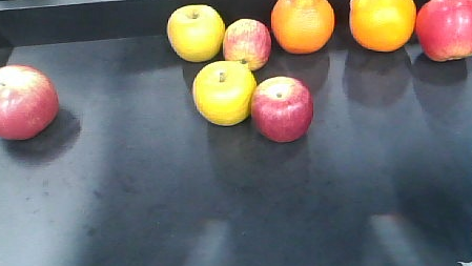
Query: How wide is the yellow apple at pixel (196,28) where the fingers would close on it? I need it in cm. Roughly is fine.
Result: roughly 8 cm
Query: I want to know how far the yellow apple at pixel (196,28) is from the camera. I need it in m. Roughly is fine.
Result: roughly 0.71 m
